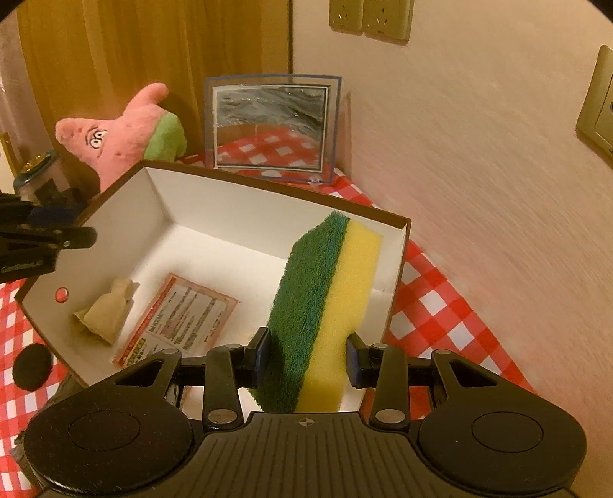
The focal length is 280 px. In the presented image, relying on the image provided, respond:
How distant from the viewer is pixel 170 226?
395 millimetres

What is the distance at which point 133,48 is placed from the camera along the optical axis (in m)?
0.309

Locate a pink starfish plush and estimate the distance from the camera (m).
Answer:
(122, 130), 0.338 m

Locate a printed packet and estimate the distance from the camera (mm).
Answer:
(179, 318), 303 mm

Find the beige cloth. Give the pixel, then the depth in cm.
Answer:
(103, 312), 27.9 cm

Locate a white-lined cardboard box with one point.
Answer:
(394, 264)

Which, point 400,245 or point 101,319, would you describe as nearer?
point 400,245

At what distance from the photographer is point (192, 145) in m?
0.505

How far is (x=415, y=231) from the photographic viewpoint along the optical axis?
0.373 metres

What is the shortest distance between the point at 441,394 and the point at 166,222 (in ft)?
1.399

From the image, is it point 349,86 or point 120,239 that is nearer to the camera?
point 120,239

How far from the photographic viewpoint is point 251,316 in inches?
12.10

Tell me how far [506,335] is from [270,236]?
30.6 centimetres

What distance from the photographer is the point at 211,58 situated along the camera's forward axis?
15.63 inches

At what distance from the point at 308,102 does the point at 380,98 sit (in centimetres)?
10.7

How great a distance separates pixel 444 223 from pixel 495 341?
0.518 feet

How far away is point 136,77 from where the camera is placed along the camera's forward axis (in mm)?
351

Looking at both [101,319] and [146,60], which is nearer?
[101,319]

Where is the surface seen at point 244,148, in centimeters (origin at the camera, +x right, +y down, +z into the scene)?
(-10.0, -19.0, 43.1)

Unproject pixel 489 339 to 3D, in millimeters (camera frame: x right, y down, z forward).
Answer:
(217, 88, 282)

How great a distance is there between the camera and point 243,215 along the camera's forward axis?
0.318 meters
